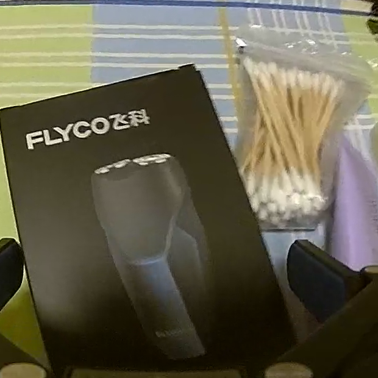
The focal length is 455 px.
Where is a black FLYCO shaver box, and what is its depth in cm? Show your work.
Position in the image: (143, 210)
Endpoints: (26, 260), (250, 208)
Span in pixels = √((250 − 26)² + (260 − 208)²) = 230 px
Real span ≈ 7.6 cm
Distance from the camera = focal length × real span / span in pixels = 455 × 7.6 / 230 = 15.0 cm
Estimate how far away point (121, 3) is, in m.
0.235
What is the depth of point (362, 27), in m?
0.248
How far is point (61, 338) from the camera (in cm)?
12.8
